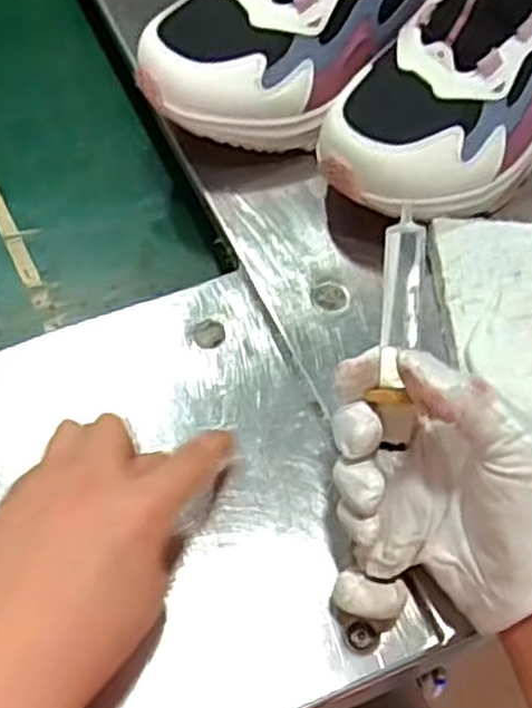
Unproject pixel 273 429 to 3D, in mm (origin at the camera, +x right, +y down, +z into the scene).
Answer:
(4, 40, 404)

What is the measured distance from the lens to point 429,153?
17.44 inches

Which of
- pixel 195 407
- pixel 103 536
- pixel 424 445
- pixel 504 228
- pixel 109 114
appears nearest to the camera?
pixel 103 536

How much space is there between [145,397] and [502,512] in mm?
195

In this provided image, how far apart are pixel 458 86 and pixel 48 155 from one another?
266 millimetres

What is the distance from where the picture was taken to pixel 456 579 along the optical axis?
1.081ft

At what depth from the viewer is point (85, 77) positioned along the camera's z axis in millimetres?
587

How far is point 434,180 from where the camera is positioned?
1.464 feet

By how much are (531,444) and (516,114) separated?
0.758 feet

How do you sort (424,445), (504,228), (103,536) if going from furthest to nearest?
(504,228)
(424,445)
(103,536)

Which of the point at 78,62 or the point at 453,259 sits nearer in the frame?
the point at 453,259

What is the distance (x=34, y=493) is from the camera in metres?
0.305

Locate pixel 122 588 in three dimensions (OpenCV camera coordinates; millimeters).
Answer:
(-56, 90, 289)

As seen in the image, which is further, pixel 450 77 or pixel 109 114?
pixel 109 114

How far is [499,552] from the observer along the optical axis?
30.7 cm

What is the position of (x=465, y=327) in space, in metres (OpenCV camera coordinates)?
(0.105, -0.012, 0.423)

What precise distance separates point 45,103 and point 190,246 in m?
0.159

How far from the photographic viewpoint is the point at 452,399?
305 mm

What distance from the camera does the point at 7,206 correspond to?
1.707 feet

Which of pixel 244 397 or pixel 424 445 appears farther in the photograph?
pixel 244 397

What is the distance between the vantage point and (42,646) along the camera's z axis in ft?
0.886

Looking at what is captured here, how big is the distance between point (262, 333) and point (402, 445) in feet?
0.413
